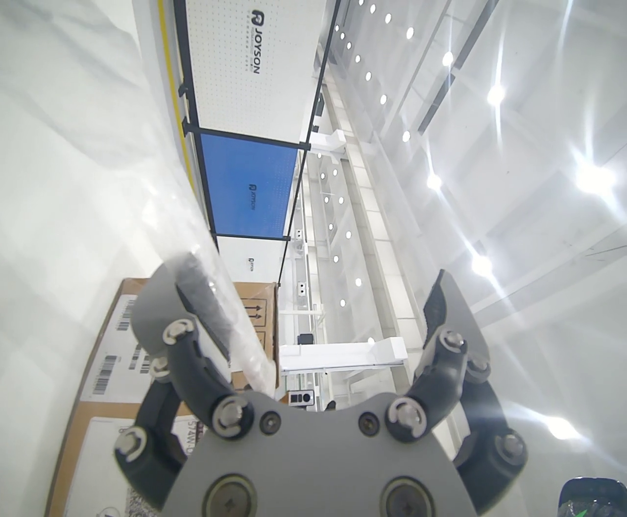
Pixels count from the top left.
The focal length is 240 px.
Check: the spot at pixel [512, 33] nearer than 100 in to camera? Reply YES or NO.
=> NO
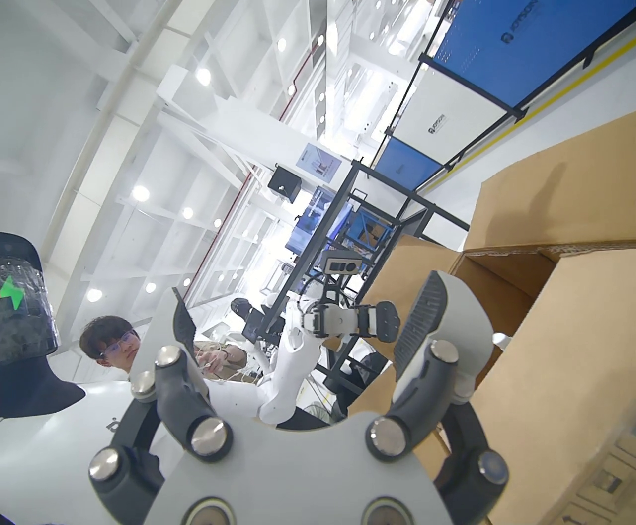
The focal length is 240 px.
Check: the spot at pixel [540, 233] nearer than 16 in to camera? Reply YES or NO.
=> YES
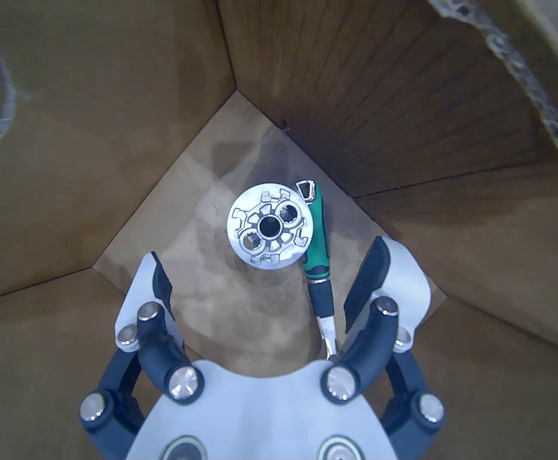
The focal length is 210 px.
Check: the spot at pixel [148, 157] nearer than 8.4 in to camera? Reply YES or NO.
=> YES
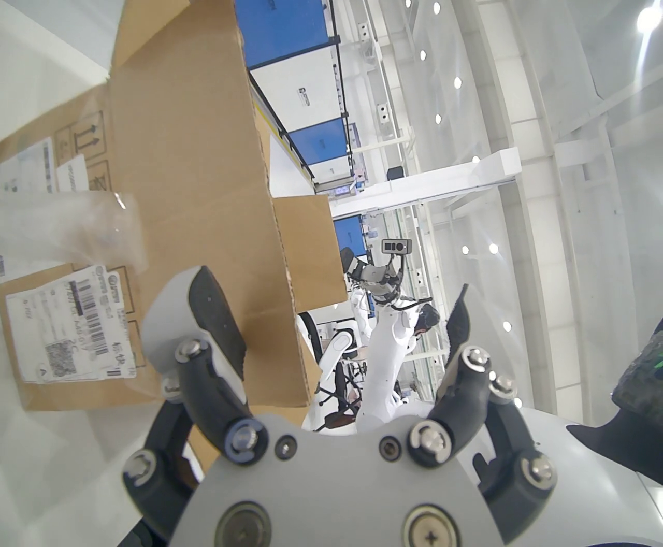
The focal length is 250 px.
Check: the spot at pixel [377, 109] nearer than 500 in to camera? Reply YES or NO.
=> YES
